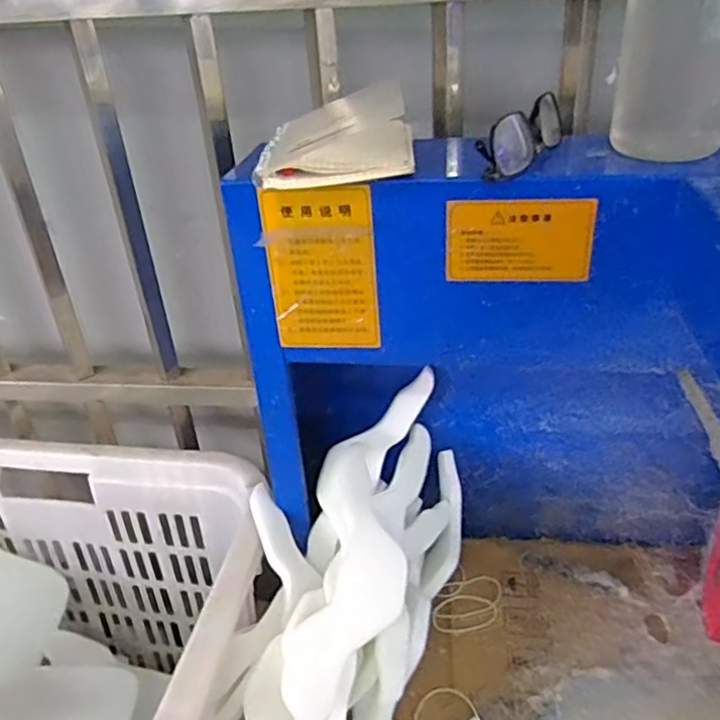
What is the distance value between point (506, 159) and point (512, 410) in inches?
11.64

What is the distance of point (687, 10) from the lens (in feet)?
1.28

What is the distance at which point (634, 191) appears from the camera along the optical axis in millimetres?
424

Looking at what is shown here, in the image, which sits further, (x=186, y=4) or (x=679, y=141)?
(x=186, y=4)

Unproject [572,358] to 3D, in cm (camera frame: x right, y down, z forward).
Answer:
(16.6, -0.1, 50.7)

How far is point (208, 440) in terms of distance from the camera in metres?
0.91

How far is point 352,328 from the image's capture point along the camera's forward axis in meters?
0.50

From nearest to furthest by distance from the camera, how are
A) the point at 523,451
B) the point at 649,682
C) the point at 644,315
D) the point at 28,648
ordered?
the point at 644,315
the point at 649,682
the point at 523,451
the point at 28,648

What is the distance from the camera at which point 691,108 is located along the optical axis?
42.6cm

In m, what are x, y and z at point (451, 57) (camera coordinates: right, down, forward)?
(0.072, -0.239, 0.510)

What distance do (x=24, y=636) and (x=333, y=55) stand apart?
0.73 m

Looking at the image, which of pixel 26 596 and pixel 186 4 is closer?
pixel 186 4

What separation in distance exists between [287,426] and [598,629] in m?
0.37

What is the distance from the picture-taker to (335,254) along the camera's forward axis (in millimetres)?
476

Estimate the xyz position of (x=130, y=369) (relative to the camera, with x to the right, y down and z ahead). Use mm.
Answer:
(-280, 11, 806)

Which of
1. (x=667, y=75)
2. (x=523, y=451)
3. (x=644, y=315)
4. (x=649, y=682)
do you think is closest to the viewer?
(x=667, y=75)

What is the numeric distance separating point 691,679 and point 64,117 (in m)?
0.82

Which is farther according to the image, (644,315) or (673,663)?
(673,663)

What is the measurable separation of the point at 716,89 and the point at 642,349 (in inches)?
7.13

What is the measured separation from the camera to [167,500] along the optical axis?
724mm

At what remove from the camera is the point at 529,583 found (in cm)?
68.9

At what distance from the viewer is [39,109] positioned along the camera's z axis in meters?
0.69

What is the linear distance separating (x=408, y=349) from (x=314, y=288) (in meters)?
0.09
